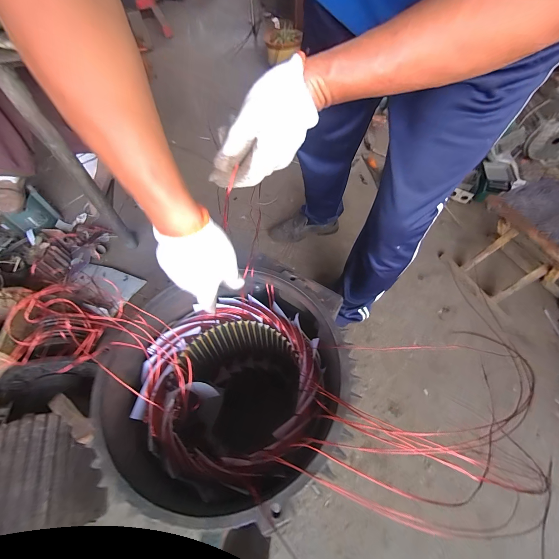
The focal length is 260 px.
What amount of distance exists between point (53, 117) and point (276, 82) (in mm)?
775

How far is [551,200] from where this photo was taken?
748 mm

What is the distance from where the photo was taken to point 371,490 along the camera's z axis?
25.13 inches

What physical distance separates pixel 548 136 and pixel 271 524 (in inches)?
66.55

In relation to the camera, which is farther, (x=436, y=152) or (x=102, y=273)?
(x=102, y=273)

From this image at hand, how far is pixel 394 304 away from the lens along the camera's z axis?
911 mm

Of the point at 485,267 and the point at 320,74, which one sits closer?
the point at 320,74

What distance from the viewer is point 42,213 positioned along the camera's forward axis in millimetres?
1101

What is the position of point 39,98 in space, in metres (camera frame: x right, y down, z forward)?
(-0.596, -0.451, 0.648)

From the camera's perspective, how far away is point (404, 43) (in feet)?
0.768

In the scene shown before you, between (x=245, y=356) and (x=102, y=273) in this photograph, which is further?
(x=102, y=273)

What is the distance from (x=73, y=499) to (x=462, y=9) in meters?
0.908

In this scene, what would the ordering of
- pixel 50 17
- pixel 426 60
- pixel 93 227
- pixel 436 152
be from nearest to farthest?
pixel 50 17
pixel 426 60
pixel 436 152
pixel 93 227

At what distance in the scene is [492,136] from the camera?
35.2 cm

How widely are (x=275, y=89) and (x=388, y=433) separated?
0.396 metres

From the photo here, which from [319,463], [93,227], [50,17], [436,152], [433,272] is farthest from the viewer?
[93,227]

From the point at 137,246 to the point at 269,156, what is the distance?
98.3 centimetres

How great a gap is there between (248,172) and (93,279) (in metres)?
0.957

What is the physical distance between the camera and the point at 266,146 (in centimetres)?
28.0

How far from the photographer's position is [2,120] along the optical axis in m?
0.882

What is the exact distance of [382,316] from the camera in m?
0.886

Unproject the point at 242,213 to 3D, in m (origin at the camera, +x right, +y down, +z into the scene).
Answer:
(-0.168, -0.304, 1.192)

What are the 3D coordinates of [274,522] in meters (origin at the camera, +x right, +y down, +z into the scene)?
(-0.005, 0.253, 0.271)
